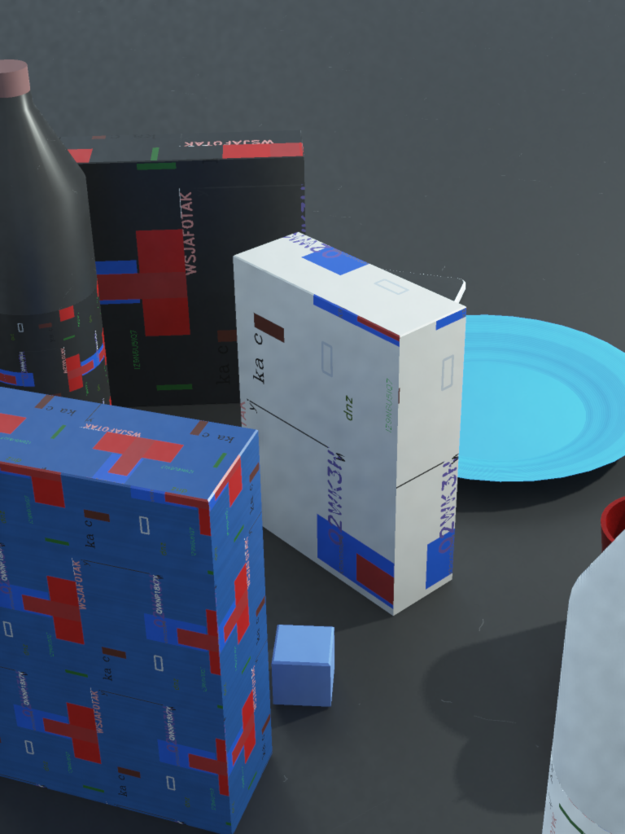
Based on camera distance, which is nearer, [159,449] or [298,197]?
[159,449]

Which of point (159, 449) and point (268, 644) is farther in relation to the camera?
point (268, 644)

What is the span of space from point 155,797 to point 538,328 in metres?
0.595

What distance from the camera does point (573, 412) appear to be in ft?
3.421

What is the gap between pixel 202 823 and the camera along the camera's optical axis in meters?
0.690

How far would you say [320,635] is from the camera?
772mm

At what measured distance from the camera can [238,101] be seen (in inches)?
68.79

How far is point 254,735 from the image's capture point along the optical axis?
0.697 m

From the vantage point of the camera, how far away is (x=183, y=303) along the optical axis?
1.020 m

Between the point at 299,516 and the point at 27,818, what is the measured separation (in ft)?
0.905

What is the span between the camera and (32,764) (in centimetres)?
71.1

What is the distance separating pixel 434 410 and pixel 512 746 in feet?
0.658

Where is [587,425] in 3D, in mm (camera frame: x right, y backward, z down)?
(218, -1024, 7)

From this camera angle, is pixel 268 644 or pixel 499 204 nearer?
pixel 268 644

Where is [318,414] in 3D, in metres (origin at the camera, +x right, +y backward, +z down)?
(0.004, -0.819, -0.001)

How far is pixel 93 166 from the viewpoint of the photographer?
958 mm

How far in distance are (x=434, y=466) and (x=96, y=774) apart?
27.3 cm
